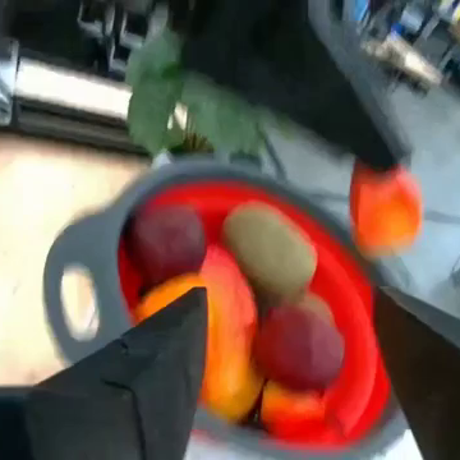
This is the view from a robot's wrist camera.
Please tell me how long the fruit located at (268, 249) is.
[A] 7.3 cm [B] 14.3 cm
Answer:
A
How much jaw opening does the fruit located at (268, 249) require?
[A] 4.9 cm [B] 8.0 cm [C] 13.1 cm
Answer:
A
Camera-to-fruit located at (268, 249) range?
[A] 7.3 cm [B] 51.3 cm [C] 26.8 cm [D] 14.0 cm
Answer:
C
